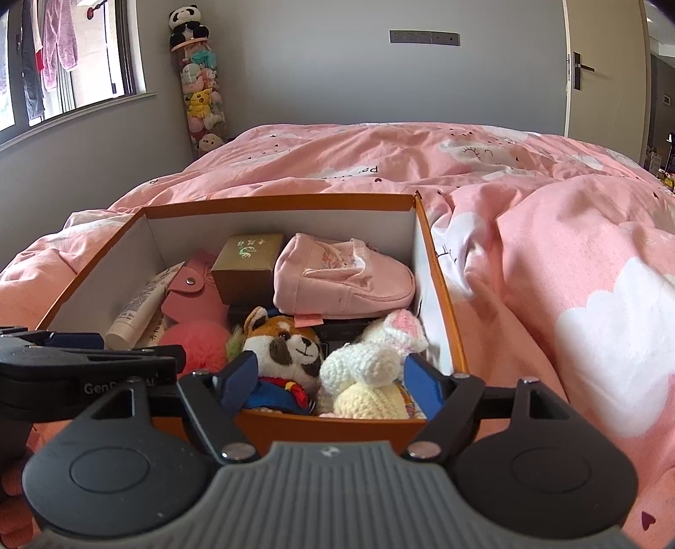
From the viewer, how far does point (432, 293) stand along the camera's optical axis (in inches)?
8.59

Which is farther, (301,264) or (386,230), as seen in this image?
(386,230)

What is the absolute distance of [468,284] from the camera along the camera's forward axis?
0.31 metres

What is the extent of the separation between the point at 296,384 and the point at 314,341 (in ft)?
0.13

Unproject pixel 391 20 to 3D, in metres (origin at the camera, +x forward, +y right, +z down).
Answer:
(1.417, 0.361, -1.622)

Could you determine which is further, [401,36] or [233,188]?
[401,36]

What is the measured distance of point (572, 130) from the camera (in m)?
1.41

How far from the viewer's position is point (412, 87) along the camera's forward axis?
5.411 ft

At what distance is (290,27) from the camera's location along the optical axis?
1533 millimetres

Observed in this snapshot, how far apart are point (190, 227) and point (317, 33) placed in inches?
77.30

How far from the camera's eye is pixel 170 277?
0.30 m

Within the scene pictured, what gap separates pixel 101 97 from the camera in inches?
50.79

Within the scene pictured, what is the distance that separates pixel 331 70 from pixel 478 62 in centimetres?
94.1

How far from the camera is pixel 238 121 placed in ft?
6.52

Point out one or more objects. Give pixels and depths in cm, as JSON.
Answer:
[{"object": "bunny", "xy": [362, 362], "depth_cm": 18.2}, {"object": "pouch", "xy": [337, 275], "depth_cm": 25.8}]

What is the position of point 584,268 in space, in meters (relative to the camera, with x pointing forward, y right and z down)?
(0.187, 0.195, -0.013)

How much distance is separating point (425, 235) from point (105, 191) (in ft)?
5.62

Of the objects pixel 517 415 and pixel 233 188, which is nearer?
pixel 517 415
